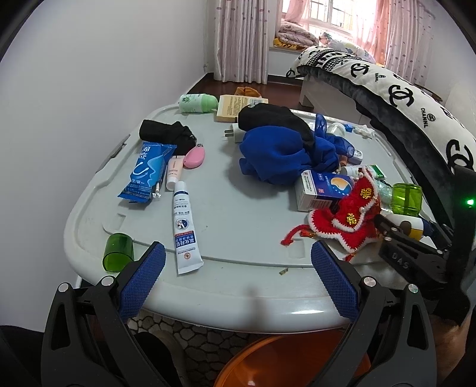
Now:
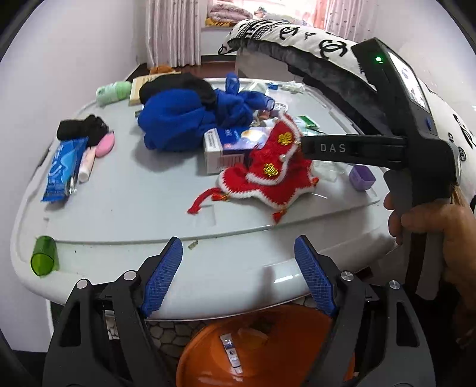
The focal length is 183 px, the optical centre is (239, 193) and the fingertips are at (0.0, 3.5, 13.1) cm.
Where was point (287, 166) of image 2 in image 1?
[363, 217]
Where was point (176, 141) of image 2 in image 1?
[278, 177]
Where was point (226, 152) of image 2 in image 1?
[319, 197]
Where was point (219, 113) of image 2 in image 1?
[315, 157]
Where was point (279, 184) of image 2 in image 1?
[355, 232]
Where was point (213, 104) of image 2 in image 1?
[311, 147]
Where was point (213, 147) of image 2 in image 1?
[309, 190]
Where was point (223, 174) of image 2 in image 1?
[312, 214]
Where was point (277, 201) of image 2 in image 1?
[351, 245]
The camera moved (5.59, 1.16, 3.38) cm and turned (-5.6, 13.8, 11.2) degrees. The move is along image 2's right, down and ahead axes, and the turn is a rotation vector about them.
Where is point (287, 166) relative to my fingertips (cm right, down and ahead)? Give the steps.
In image 1: (363, 217)
Lens distortion: too large to triangulate
Depth by eye ≈ 18.8 cm
Right of the camera ≈ 5.1 cm
Down from the camera ≈ -2.9 cm
Offset = (right, down, depth) − fingertips = (5.1, -2.9, 18.8) − (0.0, 3.5, 13.1) = (5.1, -6.4, 5.7) cm
Would the fingertips close on that exact spot? no
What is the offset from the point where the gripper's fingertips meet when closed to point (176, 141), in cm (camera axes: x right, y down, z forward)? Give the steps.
In image 1: (278, 177)
Lens distortion: too large to triangulate
Depth by eye ≈ 18.6 cm
Right of the camera ≈ -6.9 cm
Down from the camera ≈ -5.6 cm
Offset = (right, down, depth) − fingertips = (-6.9, -5.6, 18.6) − (0.0, 3.5, 13.1) = (-6.9, -9.1, 5.5) cm
Would the fingertips close on that exact spot? no
